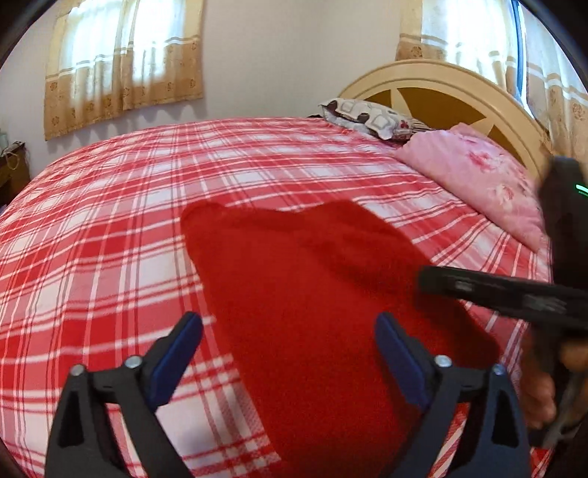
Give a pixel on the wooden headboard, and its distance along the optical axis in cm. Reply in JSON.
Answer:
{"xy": [442, 86], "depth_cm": 75.8}

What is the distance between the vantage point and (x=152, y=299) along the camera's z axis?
176 millimetres

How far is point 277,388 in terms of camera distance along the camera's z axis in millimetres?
100

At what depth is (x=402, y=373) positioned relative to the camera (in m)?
0.072

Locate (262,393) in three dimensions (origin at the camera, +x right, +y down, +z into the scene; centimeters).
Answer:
(-1.6, 8.1, 9.9)

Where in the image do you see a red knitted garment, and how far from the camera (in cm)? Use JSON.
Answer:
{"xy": [312, 295], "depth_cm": 15.0}

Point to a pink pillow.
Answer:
[487,183]

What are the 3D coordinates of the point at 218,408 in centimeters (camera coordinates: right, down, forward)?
(-4.9, 11.1, 11.3)

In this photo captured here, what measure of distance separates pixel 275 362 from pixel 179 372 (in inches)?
2.18

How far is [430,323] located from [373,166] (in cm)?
51.1

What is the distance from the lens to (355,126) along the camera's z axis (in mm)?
952

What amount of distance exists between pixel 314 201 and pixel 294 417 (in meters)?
0.306

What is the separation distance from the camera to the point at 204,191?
348mm

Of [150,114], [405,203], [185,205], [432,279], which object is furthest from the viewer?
[150,114]

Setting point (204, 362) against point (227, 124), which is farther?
point (227, 124)

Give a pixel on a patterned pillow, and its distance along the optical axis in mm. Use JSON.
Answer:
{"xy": [368, 116], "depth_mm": 916}

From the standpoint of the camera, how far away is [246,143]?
0.619 metres

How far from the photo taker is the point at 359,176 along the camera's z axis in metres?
0.484

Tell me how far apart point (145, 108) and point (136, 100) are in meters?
0.129

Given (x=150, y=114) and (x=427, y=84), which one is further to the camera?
(x=150, y=114)

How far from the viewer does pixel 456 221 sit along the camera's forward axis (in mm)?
380
